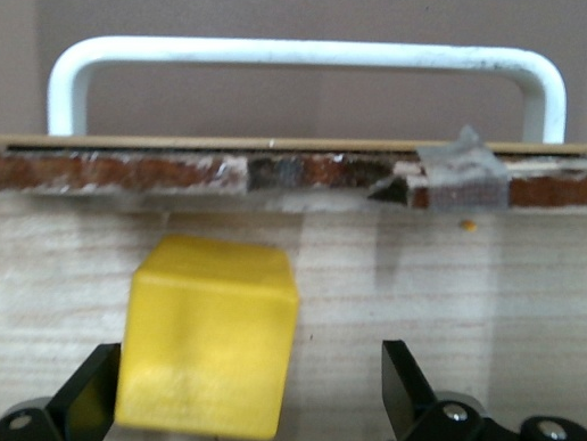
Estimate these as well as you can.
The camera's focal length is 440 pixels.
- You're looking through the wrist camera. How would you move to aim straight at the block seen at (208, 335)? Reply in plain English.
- Translate 11 mm left and 21 mm up.
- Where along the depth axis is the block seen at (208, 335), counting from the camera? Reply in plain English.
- I'd estimate 129 mm.
